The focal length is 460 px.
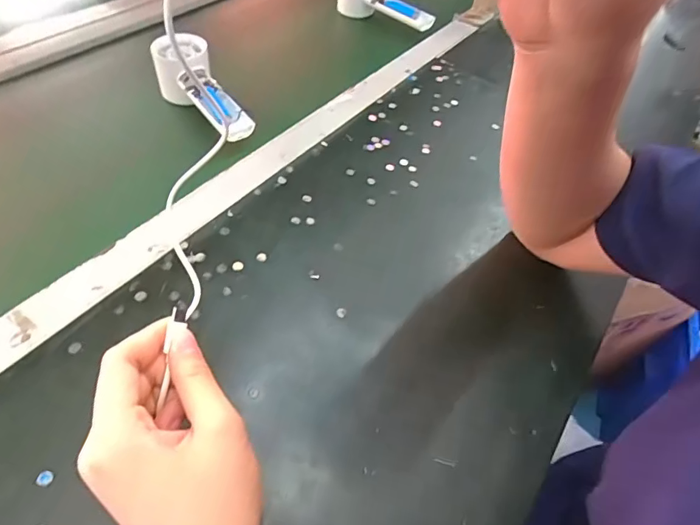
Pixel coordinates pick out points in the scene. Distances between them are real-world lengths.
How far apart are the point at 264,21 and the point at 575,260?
0.581 metres

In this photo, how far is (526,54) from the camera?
0.198 m

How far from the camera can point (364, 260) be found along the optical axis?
1.279ft

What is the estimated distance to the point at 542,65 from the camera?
7.82 inches

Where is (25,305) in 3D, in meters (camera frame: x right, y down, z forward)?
(-0.232, 0.030, 0.314)

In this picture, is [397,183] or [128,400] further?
[397,183]

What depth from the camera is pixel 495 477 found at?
0.305 meters

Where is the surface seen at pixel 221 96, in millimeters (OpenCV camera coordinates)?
(-133, -172, 455)

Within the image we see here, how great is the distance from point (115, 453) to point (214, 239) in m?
0.211

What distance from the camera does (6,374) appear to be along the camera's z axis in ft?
0.934

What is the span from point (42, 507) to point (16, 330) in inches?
4.65

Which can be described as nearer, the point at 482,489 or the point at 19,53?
the point at 482,489

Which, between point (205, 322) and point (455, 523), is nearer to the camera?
point (455, 523)

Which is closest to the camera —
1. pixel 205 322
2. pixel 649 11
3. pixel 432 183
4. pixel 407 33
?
pixel 649 11

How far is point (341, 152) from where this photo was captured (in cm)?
45.8

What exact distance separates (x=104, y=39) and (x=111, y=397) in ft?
1.791

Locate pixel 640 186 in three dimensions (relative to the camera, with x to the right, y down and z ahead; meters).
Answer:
(0.174, -0.046, 0.284)

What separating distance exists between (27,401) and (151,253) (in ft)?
0.423

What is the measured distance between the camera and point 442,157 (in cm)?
47.8

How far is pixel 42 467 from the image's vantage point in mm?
260

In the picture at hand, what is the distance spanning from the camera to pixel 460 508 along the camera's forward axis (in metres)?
0.296

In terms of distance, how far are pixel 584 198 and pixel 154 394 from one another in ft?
0.922

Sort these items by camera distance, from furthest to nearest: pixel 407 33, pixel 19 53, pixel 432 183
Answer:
pixel 407 33 > pixel 19 53 > pixel 432 183
